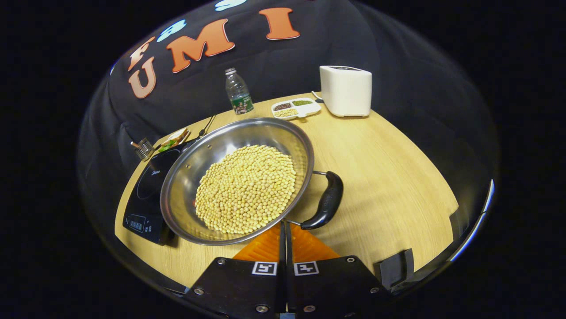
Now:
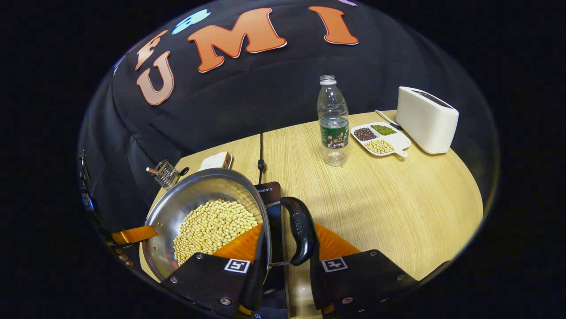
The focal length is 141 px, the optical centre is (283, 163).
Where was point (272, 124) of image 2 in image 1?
[223, 108]
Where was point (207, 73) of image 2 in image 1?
[178, 73]
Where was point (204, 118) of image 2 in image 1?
[176, 106]
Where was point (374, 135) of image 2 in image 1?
[289, 107]
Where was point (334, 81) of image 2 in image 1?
[234, 71]
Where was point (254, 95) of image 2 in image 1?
[209, 86]
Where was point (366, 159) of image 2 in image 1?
hidden
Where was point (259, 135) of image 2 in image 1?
[212, 116]
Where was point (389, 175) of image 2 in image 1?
hidden
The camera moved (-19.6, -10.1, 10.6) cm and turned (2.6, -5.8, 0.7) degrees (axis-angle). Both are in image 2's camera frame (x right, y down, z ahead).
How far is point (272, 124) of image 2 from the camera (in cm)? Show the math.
Same point in image 1: (223, 108)
Lens distortion: too large to triangulate
Depth ≈ 55.6 cm
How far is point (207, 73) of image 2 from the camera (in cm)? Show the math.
Same point in image 1: (178, 73)
Lens distortion: too large to triangulate
Depth ≈ 35.7 cm
